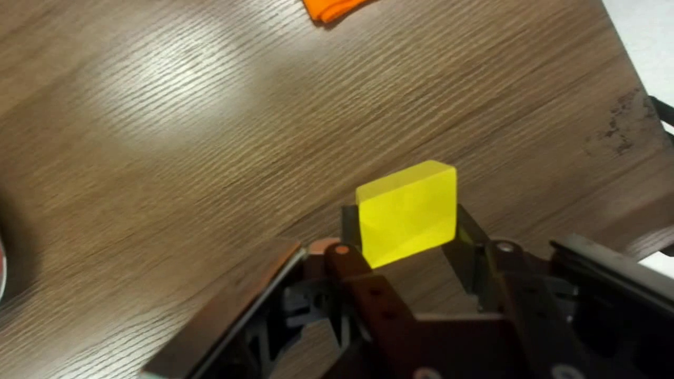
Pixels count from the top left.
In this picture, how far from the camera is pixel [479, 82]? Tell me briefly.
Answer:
In this image, the depth of pixel [479, 82] is roughly 280mm.
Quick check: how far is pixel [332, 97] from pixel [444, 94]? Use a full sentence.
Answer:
The actual distance between pixel [332, 97] and pixel [444, 94] is close to 81mm.
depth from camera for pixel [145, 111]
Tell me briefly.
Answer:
Pixel [145, 111] appears at a camera distance of 283mm.
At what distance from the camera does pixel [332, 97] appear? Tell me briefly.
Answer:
From the viewpoint of this photo, pixel [332, 97] is 282mm away.
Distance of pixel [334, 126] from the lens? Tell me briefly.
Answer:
The image puts pixel [334, 126] at a depth of 285mm.
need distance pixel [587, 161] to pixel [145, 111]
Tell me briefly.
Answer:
The Euclidean distance from pixel [587, 161] to pixel [145, 111] measures 329mm.
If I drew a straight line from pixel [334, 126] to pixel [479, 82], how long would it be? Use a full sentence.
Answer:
The direct distance between pixel [334, 126] and pixel [479, 82] works out to 110mm.
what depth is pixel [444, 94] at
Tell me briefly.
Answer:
Pixel [444, 94] is at a depth of 281mm.
